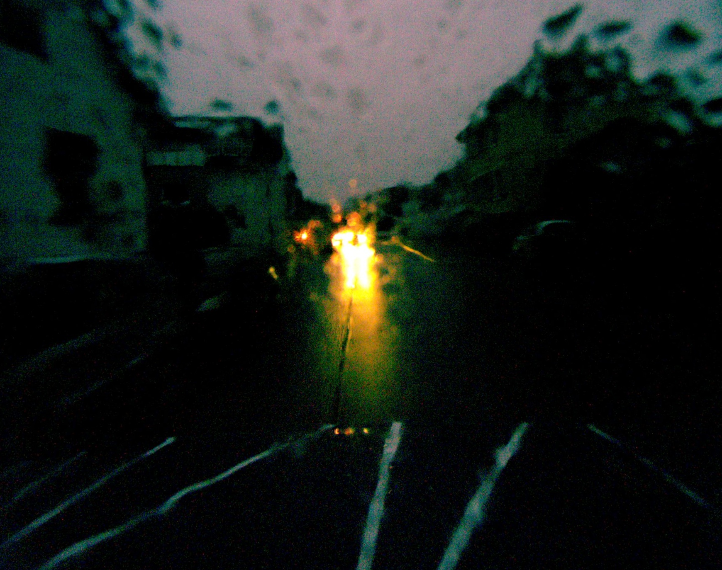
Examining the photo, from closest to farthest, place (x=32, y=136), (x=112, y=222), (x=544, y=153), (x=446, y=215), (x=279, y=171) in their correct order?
(x=32, y=136) → (x=112, y=222) → (x=544, y=153) → (x=279, y=171) → (x=446, y=215)

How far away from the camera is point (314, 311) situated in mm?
8619

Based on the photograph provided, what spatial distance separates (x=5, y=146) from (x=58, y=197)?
1477 millimetres

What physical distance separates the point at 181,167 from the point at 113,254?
60.2ft

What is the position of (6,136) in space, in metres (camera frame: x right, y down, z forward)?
(-5.32, -2.28, 6.06)

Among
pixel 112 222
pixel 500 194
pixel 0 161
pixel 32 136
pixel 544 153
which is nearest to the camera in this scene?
pixel 0 161

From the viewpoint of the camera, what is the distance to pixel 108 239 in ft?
28.0

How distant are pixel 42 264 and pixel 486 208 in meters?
19.8

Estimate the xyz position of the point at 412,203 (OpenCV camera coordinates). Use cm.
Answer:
(982, -1487, 6720)

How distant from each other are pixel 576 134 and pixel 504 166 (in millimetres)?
3577

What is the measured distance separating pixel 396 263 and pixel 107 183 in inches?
452

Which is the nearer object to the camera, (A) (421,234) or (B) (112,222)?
(B) (112,222)

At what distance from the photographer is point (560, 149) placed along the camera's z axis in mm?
16307

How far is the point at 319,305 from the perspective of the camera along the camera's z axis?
30.4 ft

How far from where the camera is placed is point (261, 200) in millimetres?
26340

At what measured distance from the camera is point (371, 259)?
21.0 meters

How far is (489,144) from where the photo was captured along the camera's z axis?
19734 mm

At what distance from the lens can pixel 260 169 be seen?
25697 mm

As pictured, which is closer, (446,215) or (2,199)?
(2,199)

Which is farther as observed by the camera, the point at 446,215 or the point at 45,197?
the point at 446,215

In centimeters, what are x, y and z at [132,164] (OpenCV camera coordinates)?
(-535, -289, 926)

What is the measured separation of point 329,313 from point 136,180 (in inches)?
227

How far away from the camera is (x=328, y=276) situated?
14858 millimetres
